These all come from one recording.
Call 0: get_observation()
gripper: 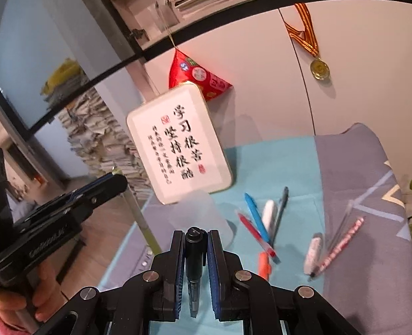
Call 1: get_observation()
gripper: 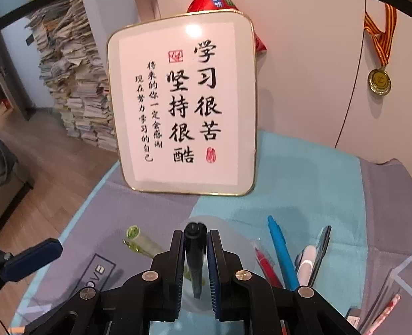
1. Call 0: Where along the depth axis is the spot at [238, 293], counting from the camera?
7.0cm or so.
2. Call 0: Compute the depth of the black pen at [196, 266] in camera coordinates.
The camera is 11.5cm from the black pen at [196, 266].
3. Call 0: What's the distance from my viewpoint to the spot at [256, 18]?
45.6cm or so.
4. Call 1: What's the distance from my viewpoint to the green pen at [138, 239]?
About 11.7cm from the camera.
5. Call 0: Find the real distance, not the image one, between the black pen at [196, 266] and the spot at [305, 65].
About 60.4cm, straight-line.
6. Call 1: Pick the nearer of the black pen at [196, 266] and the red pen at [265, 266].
The black pen, I think.
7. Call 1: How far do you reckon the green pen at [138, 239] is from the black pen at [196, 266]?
About 3.9cm, straight-line.
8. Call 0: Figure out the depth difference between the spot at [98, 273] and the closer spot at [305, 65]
Just about 61.3cm.
